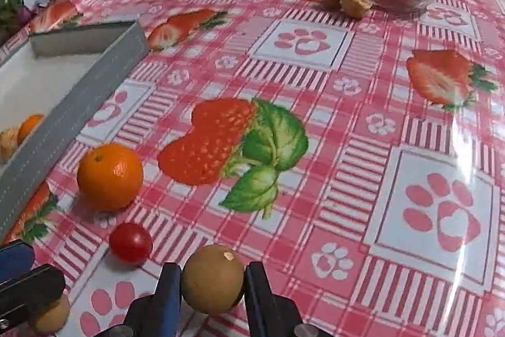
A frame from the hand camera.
1. Sweeping the gripper from the image's left edge toward its right edge, which object does it meet first, the similar round brown fruit located at (x=214, y=272) or the small red tomato located at (x=131, y=242)?
A) the small red tomato B) the similar round brown fruit
A
2. Using screen coordinates where y increases downward, is the dy needed to move a cursor from the orange located at (x=111, y=172) to the small red tomato located at (x=131, y=242) negative or positive?
A) positive B) negative
A
3. To focus on the similar round brown fruit located at (x=214, y=272) instead of the orange located at (x=111, y=172), should a photographer set the lens farther or nearer?
A) nearer B) farther
A
4. If this image were rotated a full 360 degrees, on which side of the similar round brown fruit located at (x=214, y=272) would the orange located at (x=111, y=172) be, left or right?
A) left B) right
A
5. Compared with the similar round brown fruit located at (x=214, y=272), does the orange located at (x=111, y=172) have more room between it and the photo's bottom edge?
A) yes B) no
A
6. After flipping this image so left swaps with right, is the orange located at (x=111, y=172) on the left or right?
A) left B) right
B
